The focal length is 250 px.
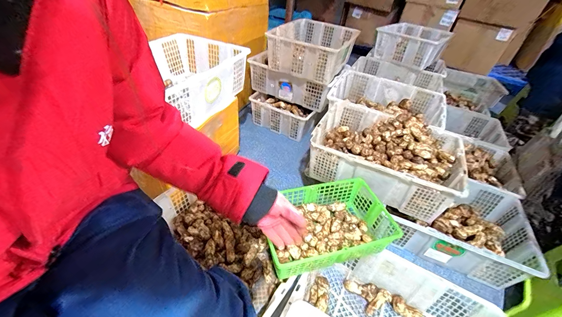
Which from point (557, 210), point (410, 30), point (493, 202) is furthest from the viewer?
point (410, 30)

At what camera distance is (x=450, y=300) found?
2.206 feet

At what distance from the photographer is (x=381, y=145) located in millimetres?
868

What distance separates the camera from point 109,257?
288 millimetres

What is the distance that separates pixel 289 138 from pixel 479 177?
0.846 m

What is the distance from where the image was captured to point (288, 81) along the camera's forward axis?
1.235m

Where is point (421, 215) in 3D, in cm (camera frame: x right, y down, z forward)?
(44.7, 18.1, 79.3)

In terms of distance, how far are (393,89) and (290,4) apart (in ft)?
2.645

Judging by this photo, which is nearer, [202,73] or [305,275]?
[305,275]

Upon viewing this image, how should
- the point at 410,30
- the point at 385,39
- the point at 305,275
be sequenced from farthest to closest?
the point at 410,30 → the point at 385,39 → the point at 305,275

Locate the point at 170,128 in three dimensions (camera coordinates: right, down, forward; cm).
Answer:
(-17.4, -4.8, 39.1)

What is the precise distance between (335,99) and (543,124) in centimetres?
110.4

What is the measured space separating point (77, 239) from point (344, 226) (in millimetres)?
593

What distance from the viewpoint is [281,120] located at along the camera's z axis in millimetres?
1306

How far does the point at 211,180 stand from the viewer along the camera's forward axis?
16.04 inches

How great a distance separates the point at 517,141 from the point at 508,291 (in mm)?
964

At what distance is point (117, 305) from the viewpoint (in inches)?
10.09

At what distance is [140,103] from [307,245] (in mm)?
508

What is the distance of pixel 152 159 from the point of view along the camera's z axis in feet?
1.294

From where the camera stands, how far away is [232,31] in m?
1.178

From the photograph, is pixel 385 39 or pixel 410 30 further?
pixel 410 30

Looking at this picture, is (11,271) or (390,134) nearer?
(11,271)

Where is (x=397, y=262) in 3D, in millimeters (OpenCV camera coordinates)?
(330, 293, 706)
